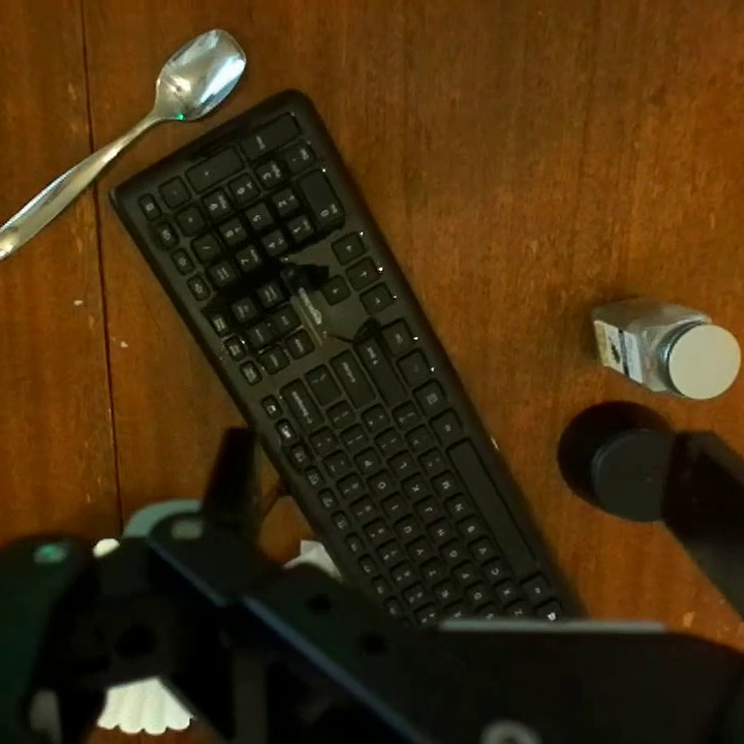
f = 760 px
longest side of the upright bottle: 9.3 cm
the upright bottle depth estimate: 44.8 cm
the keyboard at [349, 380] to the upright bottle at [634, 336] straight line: 17.5 cm
